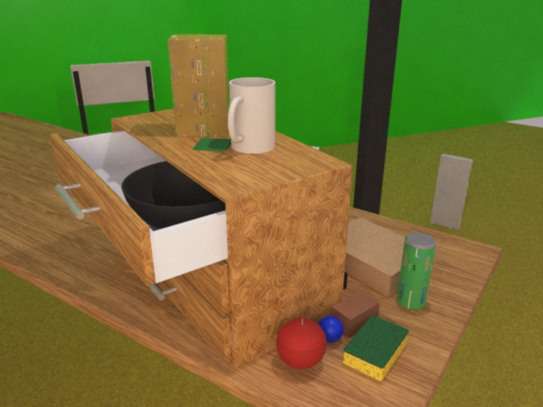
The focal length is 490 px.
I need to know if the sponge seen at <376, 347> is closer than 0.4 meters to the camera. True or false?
false
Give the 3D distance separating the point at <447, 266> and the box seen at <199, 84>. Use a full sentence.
Measured in 3D, the distance from the point at <447, 266> to the box seen at <199, 84> is 0.611 meters.
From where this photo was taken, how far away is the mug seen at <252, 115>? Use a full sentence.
The depth of the mug seen at <252, 115> is 0.765 meters.
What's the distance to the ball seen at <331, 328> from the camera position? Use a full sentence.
In camera coordinates, the ball seen at <331, 328> has a depth of 0.783 meters.
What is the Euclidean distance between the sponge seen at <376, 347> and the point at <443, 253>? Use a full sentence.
The actual distance between the sponge seen at <376, 347> and the point at <443, 253> is close to 0.384 meters.
